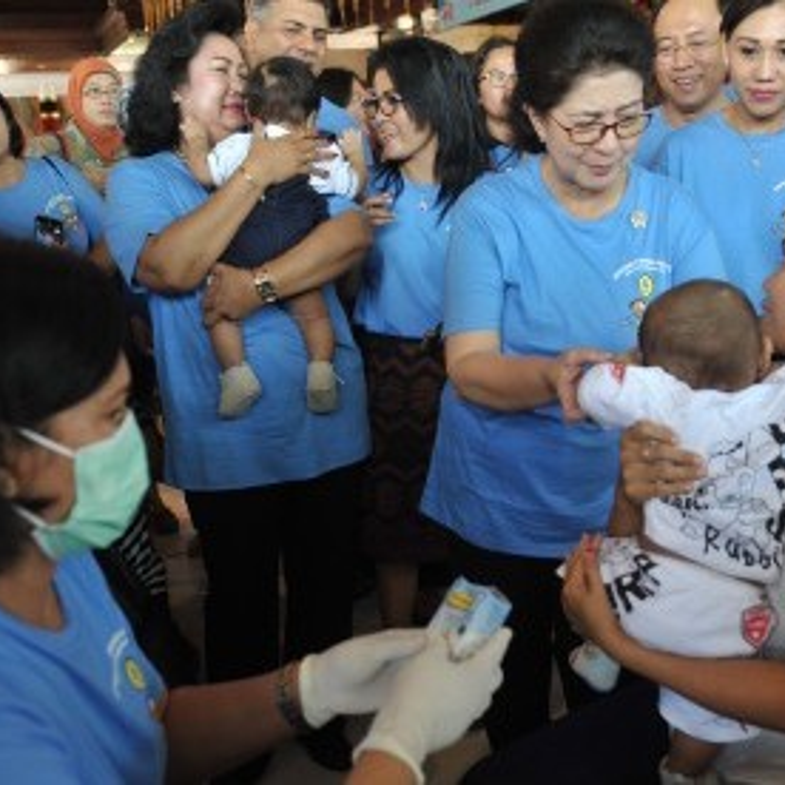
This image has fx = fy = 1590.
Say the depth of point (666,436). (in m) No need to be exact.
Answer: 1.7 m
I'm trying to figure out if the white face mask at pixel (95,490) or the woman's eyeglasses at pixel (601,129) is closer to the camera. Which?
Answer: the white face mask
What's the distance to point (342,228) from the camera position? (in m) No need to be exact.
Answer: 2.4 m
Where along the depth axis is point (524,280), counting from the camera? (in m) No need to be exact.
Answer: 2.0 m
i need the depth for point (595,243)
(in m) No need to be exact.
Answer: 2.0 m
Please give distance of point (524,280) from the white face mask at pixel (95,490). (in m) No need to be exact.
Answer: 0.7 m
Calculate the distance from point (342,228) to the woman's eyeglasses at pixel (601,129). (in m) No need to be exact.
Answer: 0.6 m
